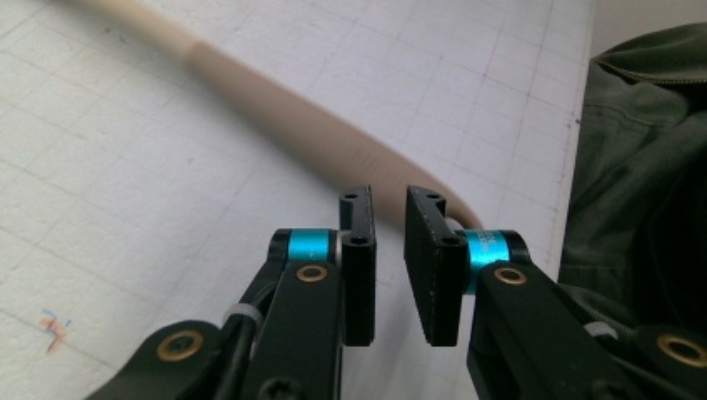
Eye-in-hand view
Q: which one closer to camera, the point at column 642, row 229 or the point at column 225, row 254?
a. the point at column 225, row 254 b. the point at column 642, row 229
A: a. the point at column 225, row 254
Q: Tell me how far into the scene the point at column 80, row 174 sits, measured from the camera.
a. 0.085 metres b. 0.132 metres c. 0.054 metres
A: b. 0.132 metres
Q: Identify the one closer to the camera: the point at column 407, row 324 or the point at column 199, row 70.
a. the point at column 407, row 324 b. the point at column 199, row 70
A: a. the point at column 407, row 324
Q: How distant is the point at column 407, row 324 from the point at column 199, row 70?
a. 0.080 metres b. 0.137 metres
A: b. 0.137 metres
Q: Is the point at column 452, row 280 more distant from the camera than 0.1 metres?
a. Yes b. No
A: b. No
